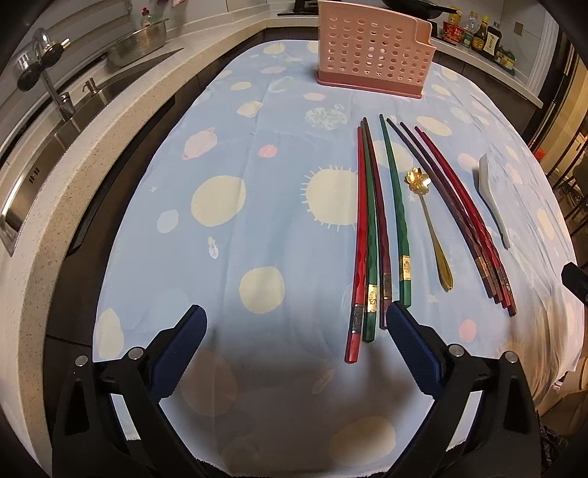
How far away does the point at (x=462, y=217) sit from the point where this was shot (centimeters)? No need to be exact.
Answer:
17cm
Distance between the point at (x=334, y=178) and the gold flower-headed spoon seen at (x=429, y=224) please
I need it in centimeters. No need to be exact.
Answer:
10cm
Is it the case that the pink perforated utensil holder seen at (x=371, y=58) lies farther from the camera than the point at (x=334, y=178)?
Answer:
yes
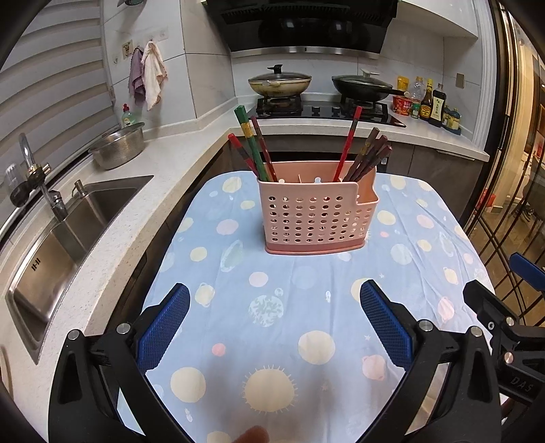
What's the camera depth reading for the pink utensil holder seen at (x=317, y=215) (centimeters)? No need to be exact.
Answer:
30cm
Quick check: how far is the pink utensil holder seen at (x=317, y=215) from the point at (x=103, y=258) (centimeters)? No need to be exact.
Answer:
39cm
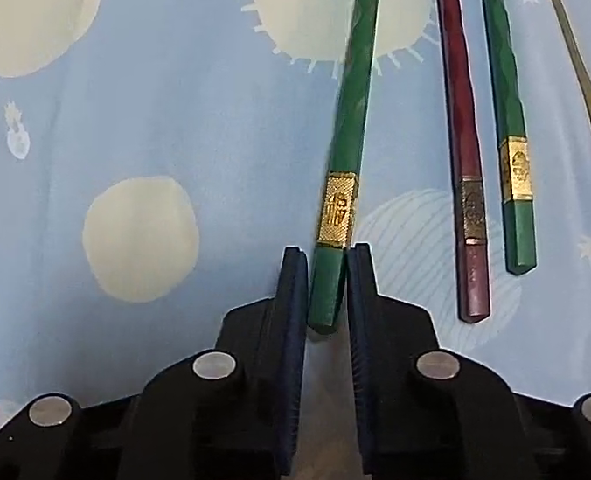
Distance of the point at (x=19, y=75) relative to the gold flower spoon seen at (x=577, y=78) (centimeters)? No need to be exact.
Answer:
18cm
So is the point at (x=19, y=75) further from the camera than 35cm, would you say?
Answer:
no
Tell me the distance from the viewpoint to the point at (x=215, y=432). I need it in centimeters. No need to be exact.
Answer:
8cm
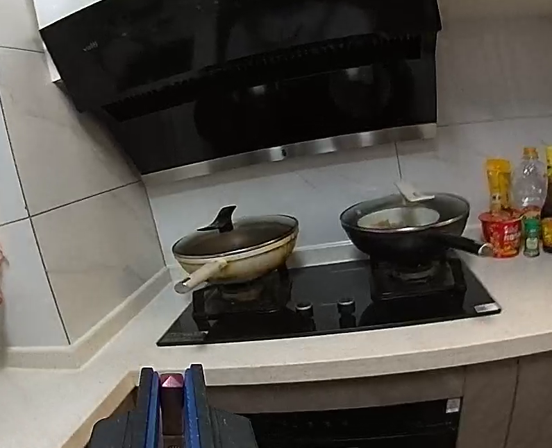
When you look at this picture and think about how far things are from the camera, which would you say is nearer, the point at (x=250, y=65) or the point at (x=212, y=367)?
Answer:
the point at (x=212, y=367)
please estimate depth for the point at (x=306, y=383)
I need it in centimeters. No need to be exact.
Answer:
77cm
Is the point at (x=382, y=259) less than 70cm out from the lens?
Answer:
no
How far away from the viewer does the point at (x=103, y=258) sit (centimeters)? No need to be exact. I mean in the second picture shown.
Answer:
29cm
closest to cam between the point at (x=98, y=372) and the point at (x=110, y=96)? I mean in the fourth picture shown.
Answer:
the point at (x=98, y=372)
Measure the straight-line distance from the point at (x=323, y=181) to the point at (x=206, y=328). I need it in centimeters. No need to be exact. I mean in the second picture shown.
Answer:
29cm
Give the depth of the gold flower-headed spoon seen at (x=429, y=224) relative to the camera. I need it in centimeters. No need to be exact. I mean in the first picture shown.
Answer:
17cm
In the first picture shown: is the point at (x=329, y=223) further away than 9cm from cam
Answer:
yes
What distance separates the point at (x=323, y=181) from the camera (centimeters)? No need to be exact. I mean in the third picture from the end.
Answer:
33cm
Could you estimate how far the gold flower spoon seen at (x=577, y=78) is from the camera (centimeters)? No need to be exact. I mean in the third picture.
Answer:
16cm
